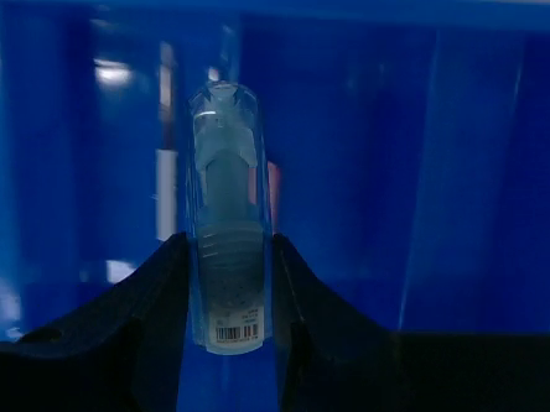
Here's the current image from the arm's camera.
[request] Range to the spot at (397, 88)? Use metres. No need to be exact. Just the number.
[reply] 0.24
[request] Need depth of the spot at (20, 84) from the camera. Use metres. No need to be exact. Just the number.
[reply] 0.17
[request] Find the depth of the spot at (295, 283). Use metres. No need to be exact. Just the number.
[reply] 0.10
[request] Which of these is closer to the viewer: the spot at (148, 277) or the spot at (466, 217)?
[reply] spot at (148, 277)
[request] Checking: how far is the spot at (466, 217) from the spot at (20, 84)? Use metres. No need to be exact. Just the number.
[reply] 0.24
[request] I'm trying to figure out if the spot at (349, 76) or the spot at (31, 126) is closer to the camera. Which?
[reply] spot at (31, 126)
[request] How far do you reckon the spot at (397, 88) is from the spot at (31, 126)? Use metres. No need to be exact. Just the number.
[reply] 0.17
